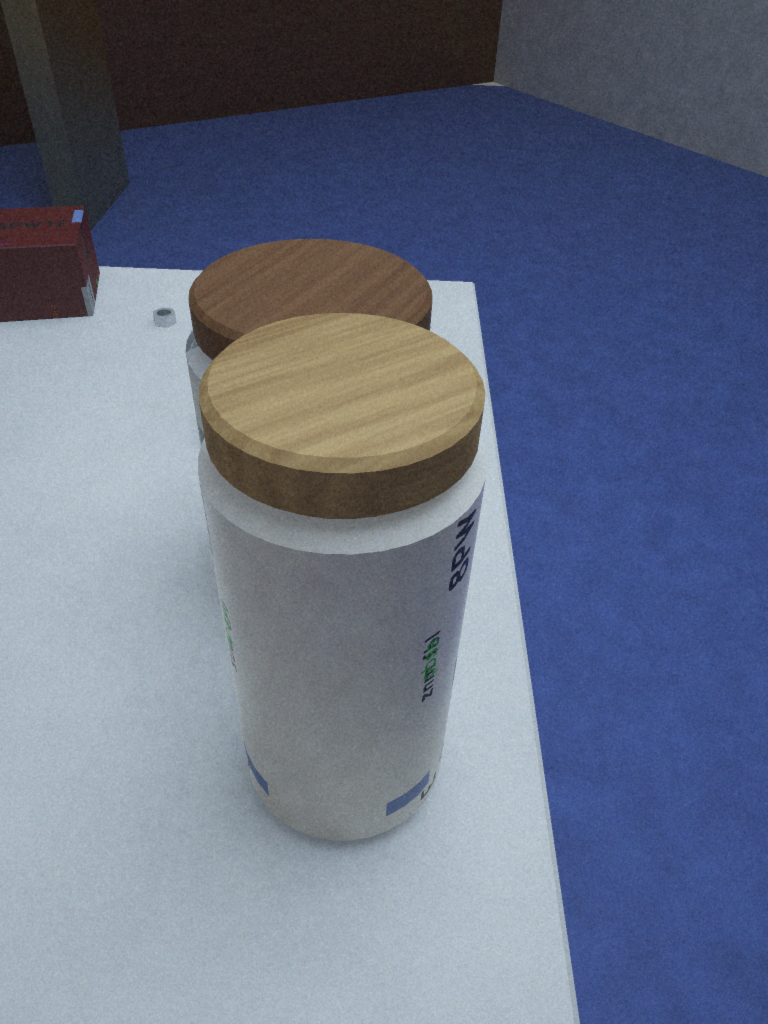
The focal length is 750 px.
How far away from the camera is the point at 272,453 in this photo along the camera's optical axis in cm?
13.6

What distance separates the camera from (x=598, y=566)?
4.669ft

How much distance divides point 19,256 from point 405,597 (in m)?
0.397

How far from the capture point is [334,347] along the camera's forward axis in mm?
163

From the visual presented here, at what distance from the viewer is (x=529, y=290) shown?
229.7cm

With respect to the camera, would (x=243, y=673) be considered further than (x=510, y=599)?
No

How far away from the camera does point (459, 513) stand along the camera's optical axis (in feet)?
0.504

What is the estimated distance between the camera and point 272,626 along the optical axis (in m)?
0.164

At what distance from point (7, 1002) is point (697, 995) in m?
0.954

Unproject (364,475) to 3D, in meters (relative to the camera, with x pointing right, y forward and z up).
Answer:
(-0.004, 0.135, 0.007)

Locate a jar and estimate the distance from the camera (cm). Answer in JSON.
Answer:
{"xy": [342, 556], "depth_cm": 14.5}

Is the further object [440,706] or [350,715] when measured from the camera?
[440,706]

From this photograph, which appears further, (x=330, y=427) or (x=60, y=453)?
(x=60, y=453)

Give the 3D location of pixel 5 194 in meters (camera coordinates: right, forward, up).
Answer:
(-1.389, 2.750, 1.165)

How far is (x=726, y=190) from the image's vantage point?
3.038 metres

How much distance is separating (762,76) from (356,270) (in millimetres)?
3632

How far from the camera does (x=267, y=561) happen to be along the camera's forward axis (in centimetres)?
15.0

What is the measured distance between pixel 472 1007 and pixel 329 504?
0.494 ft
